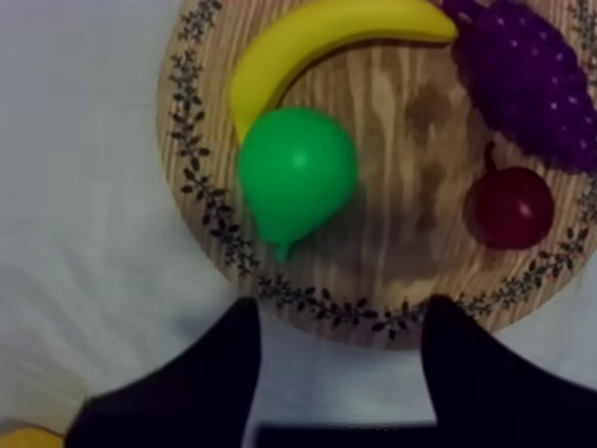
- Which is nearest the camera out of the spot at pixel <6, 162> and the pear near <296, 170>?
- That's the pear near <296, 170>.
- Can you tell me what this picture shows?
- A dark gripper hovers over a round wood-grain plate holding a banana, a green pear, a bunch of purple grapes and a small red fruit, all of which look like toys.
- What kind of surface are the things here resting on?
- They are on a round wood-grain plate with a dark leafy border, set on a pale surface.
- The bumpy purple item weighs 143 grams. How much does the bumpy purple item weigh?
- It weighs 143 grams.
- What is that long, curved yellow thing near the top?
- A banana, probably a toy
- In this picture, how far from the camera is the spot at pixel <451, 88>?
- That's 280 mm.
